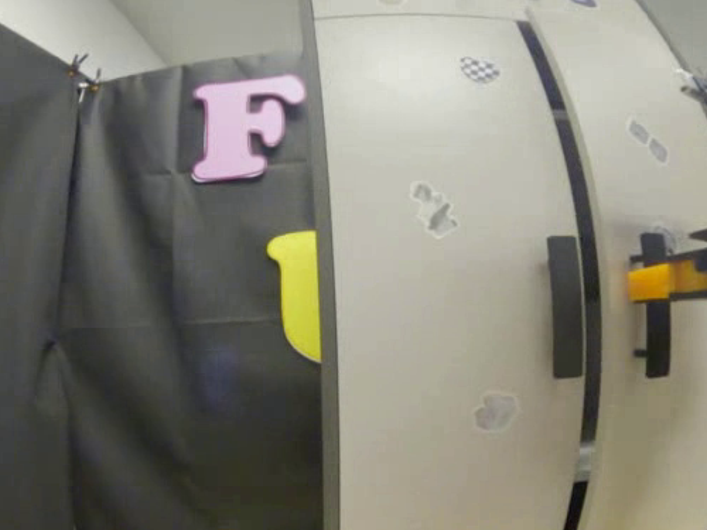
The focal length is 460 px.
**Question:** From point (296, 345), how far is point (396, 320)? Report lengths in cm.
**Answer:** 50.8 cm

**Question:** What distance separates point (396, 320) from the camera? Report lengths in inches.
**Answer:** 17.5 in

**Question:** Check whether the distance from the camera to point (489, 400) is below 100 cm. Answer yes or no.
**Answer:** Yes

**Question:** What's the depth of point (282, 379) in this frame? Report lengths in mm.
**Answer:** 925 mm

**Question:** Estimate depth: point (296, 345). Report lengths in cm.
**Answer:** 91.1 cm

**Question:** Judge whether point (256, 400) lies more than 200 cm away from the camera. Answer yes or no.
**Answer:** No

